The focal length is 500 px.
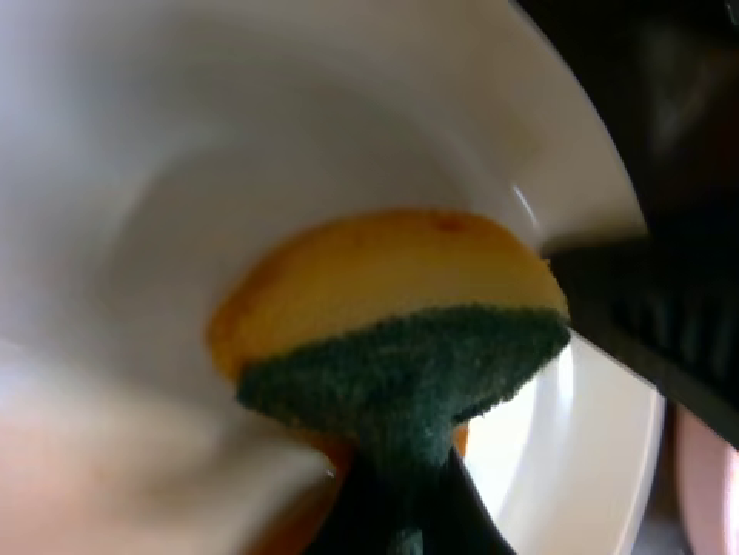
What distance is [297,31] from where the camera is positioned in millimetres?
74

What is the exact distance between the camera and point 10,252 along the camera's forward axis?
0.228ft

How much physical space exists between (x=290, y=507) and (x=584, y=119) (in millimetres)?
98

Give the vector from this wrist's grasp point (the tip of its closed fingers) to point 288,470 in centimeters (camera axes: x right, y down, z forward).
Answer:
(-2.3, 0.4, 0.4)

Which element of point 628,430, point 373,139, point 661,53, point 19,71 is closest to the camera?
point 19,71

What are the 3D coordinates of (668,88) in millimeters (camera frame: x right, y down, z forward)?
(70, -44, 110)

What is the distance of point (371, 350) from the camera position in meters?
0.071

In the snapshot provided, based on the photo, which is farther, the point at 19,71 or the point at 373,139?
the point at 373,139

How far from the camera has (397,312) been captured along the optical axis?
72 millimetres

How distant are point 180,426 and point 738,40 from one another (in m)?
0.149

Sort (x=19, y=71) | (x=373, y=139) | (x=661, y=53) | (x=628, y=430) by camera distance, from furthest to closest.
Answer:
1. (x=628, y=430)
2. (x=661, y=53)
3. (x=373, y=139)
4. (x=19, y=71)

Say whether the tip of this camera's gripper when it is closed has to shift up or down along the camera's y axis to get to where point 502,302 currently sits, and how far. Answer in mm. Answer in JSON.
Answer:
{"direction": "up", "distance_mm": 30}

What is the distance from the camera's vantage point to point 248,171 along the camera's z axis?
79 millimetres

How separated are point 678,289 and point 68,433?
0.103m

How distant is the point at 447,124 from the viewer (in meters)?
0.089

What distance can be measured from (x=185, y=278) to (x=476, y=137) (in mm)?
57

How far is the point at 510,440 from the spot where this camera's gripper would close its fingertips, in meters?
0.030

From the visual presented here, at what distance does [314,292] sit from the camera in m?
0.076

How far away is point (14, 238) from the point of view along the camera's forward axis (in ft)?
0.227

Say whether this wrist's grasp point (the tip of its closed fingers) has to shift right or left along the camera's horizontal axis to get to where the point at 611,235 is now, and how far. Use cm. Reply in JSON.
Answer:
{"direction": "right", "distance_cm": 3.9}

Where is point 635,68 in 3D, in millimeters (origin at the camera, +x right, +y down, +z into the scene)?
(59, -46, 105)

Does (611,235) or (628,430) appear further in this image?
(628,430)

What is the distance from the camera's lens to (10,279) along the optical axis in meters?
0.070

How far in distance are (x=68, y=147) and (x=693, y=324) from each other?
10.2cm

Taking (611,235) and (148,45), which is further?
(611,235)

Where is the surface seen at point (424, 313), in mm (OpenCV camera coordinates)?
(8, 5, 72)

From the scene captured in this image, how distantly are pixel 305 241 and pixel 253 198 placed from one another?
10 millimetres
